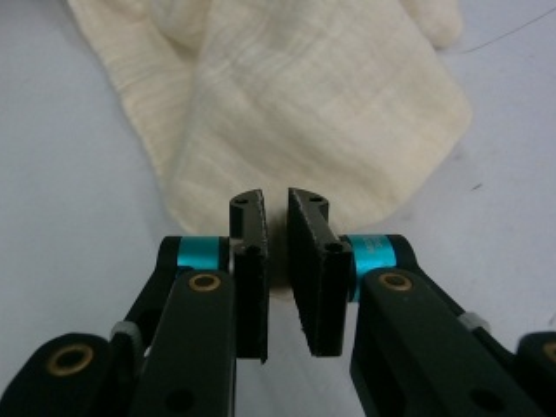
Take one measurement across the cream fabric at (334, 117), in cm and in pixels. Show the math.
Real size ≈ 14.7 cm
Endpoints: (129, 117), (469, 117)
Size in pixels = 469 - 129 = 340 px
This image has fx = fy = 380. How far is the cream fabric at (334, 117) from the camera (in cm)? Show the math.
Depth = focal length * real size / size in pixels = 380 * 14.7 / 340 = 16.4 cm
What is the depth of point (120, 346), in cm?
5.9
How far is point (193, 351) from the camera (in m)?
0.05
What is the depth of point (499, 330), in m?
0.12
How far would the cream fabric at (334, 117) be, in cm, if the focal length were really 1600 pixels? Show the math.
Depth = focal length * real size / size in pixels = 1600 * 14.7 / 340 = 69.2 cm
